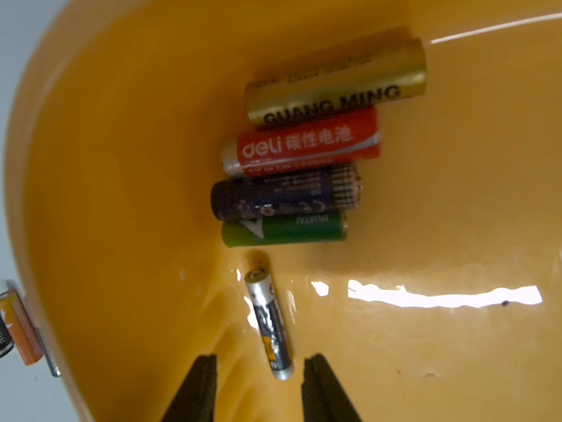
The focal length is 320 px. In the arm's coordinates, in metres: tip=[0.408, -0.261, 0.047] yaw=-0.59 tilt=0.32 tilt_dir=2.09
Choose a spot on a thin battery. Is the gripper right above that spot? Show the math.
Thin battery: at (280, 230)
Spot straight below the gripper: (285, 299)
Offset right in the image ≈ 0.000 m
Offset up in the image ≈ 0.034 m
Image right, in the arm's axes = (cos(yaw), sin(yaw)) = (cos(-0.59), sin(-0.59)) = (0.831, -0.556)
Image up, in the arm's axes = (-sin(yaw), cos(yaw)) = (0.556, 0.831)
Move = offset right * image right + offset up * image up = 0.000 * (0.831, -0.556) + 0.034 * (0.556, 0.831) = (0.019, 0.028) m
New position = tip + move = (0.408, -0.261) + (0.019, 0.028) = (0.427, -0.233) m
Distance to move = sqrt(0.019^2 + 0.028^2) = 0.034 m
Lined up (within 0.02 m)? 0.034 >= 0.02, so no
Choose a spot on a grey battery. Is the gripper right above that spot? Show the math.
Grey battery: at (257, 279)
Spot straight below the gripper: (285, 299)
Offset right in the image ≈ -0.009 m
Offset up in the image ≈ 0.011 m
Image right, in the arm's axes = (cos(yaw), sin(yaw)) = (cos(-0.59), sin(-0.59)) = (0.831, -0.556)
Image up, in the arm's axes = (-sin(yaw), cos(yaw)) = (0.556, 0.831)
Move = offset right * image right + offset up * image up = -0.009 * (0.831, -0.556) + 0.011 * (0.556, 0.831) = (-0.001, 0.014) m
New position = tip + move = (0.408, -0.261) + (-0.001, 0.014) = (0.407, -0.247) m
Distance to move = sqrt((-0.001)^2 + 0.014^2) = 0.014 m
Lined up (within 0.02 m)? 0.014 < 0.02, so yes
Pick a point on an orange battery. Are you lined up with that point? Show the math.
Orange battery: at (16, 320)
Spot straight below the gripper: (285, 299)
Offset right in the image ≈ -0.159 m
Offset up in the image ≈ -0.048 m
Image right, in the arm's axes = (cos(yaw), sin(yaw)) = (cos(-0.59), sin(-0.59)) = (0.831, -0.556)
Image up, in the arm's axes = (-sin(yaw), cos(yaw)) = (0.556, 0.831)
Move = offset right * image right + offset up * image up = -0.159 * (0.831, -0.556) + (-0.048) * (0.556, 0.831) = (-0.159, 0.049) m
New position = tip + move = (0.408, -0.261) + (-0.159, 0.049) = (0.249, -0.212) m
Distance to move = sqrt((-0.159)^2 + 0.049^2) = 0.166 m
Lined up (within 0.02 m)? 0.166 >= 0.02, so no
